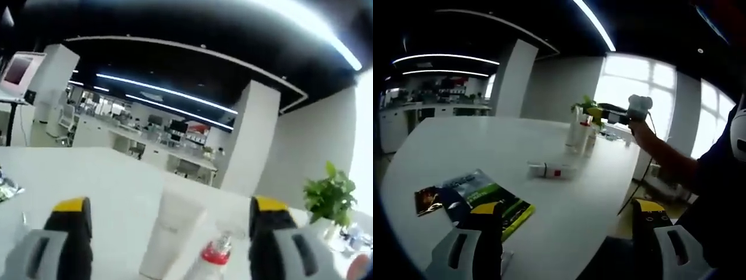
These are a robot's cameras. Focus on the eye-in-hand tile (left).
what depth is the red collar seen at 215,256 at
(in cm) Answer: 14.8 centimeters
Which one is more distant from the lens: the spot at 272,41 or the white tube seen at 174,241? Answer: the spot at 272,41
